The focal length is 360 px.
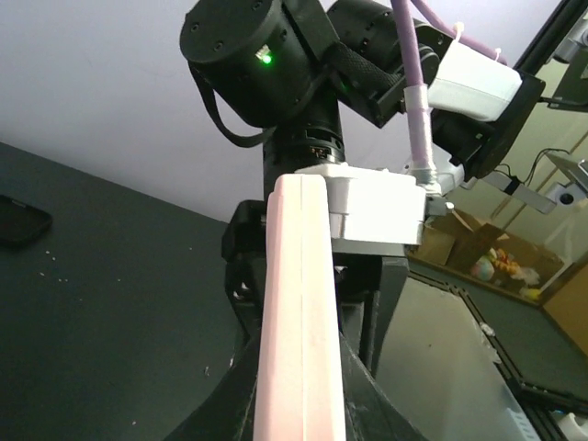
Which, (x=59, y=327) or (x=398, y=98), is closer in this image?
(x=398, y=98)

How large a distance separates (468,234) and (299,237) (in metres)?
3.44

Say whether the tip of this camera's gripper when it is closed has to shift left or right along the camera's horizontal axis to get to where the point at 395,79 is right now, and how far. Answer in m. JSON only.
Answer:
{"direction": "right", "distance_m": 0.060}

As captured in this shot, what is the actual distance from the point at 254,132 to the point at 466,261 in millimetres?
3162

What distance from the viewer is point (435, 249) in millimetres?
3224

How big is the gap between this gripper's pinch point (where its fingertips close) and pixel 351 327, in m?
0.14

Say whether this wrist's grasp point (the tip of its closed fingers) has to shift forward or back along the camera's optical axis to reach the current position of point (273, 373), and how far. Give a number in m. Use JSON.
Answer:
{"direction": "back", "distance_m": 0.034}

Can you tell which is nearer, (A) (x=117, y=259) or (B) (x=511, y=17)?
(A) (x=117, y=259)

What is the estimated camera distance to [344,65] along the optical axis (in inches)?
8.41

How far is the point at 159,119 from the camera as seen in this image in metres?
0.67

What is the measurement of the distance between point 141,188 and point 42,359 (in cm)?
43.6

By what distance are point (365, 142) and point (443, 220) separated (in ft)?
8.64

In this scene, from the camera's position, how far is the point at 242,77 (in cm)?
18.2

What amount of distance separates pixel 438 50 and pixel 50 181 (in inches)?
23.56

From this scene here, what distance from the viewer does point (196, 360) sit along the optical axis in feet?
1.44

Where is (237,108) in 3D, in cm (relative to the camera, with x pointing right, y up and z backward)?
(-3.3, 6.5, -20.5)

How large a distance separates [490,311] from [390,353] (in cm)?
283.0

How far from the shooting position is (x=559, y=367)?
271.4cm

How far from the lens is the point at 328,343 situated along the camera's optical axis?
2.58 inches

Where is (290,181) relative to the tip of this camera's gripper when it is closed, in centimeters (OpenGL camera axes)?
(-0.2, 4.4, 0.0)

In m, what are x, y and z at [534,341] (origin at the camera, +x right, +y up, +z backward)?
(1.935, -0.956, -2.888)

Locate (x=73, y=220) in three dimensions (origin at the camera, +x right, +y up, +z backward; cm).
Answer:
(-32.9, 0.3, -53.3)

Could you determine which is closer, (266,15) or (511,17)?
(266,15)

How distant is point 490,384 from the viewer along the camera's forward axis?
2.206 feet

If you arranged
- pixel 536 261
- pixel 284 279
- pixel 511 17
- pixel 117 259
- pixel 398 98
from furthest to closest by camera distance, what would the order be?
pixel 536 261 > pixel 511 17 > pixel 117 259 > pixel 398 98 > pixel 284 279

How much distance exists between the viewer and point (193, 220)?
2.212 ft

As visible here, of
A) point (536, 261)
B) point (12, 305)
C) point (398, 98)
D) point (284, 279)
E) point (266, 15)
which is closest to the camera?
point (284, 279)
